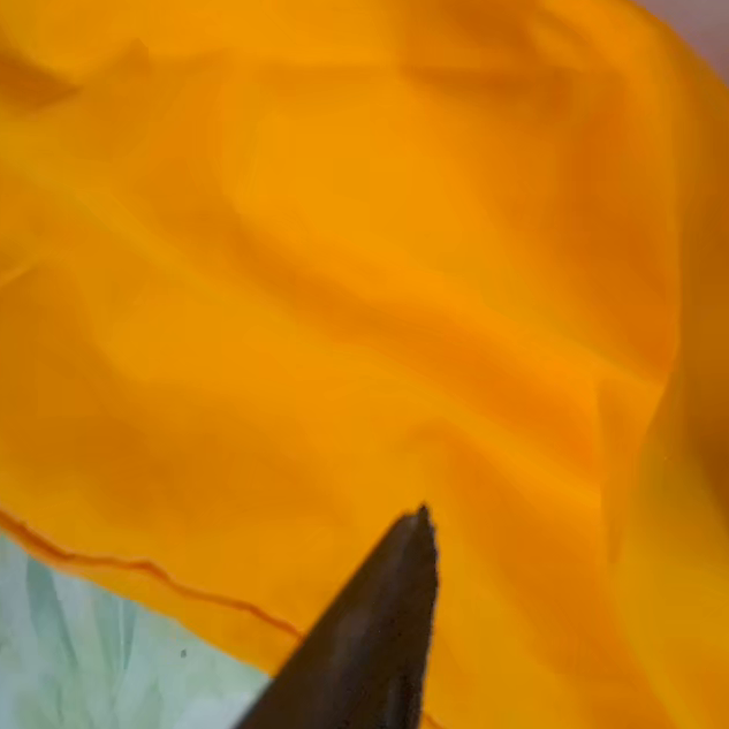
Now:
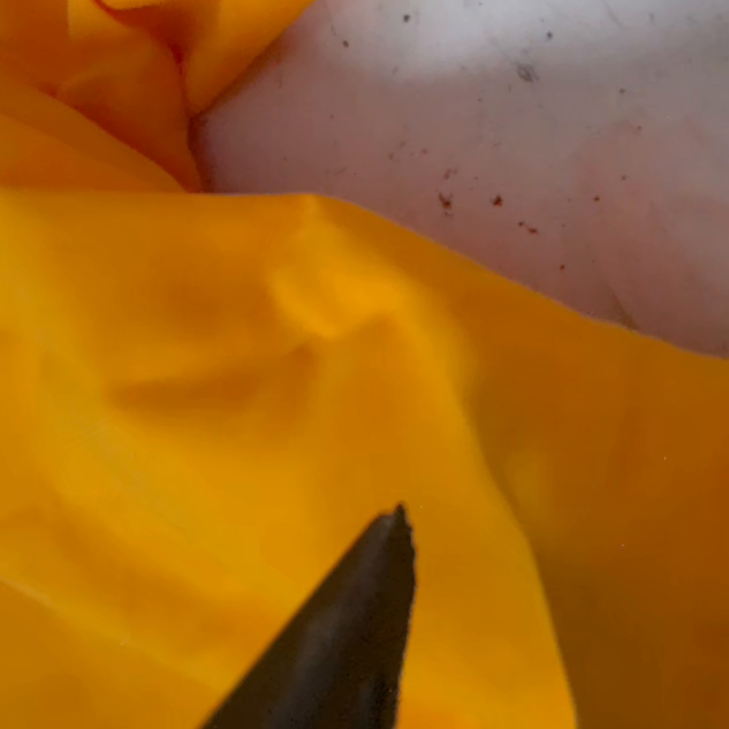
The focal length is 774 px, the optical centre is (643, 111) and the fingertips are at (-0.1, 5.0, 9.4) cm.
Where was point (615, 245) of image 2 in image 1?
out of view
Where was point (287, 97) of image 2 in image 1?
out of view
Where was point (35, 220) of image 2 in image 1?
out of view
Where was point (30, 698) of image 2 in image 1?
[81, 431]
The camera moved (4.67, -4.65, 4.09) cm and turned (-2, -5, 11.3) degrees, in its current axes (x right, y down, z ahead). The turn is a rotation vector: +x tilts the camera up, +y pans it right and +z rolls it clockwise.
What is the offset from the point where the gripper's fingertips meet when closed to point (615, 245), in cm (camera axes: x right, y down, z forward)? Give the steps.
Same point in image 1: out of view, so can't triangulate
Depth ≈ 14.1 cm
Right of the camera = (x - centre x) · depth / focal length = (615 - 643) · 14.1 / 774 = -0.5 cm
Down from the camera = (y - centre y) · depth / focal length = (245 - 111) · 14.1 / 774 = 2.4 cm
From the fingertips = (right, down, depth) - fingertips = (-0.5, 2.4, 14.1) - (-0.1, 5.0, 9.4) = (-0.4, -2.6, 4.7) cm
Between the fingers? no
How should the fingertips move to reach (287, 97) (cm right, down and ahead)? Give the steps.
Same point in image 1: out of view, so can't triangulate
Depth ≈ 18.6 cm
Right of the camera = (x - centre x) · depth / focal length = (287 - 643) · 18.6 / 774 = -8.6 cm
Down from the camera = (y - centre y) · depth / focal length = (97 - 111) · 18.6 / 774 = -0.3 cm
From the fingertips = (right, down, depth) - fingertips = (-8.6, -0.3, 18.6) - (-0.1, 5.0, 9.4) = (-8.5, -5.3, 9.2) cm
Between the fingers? no
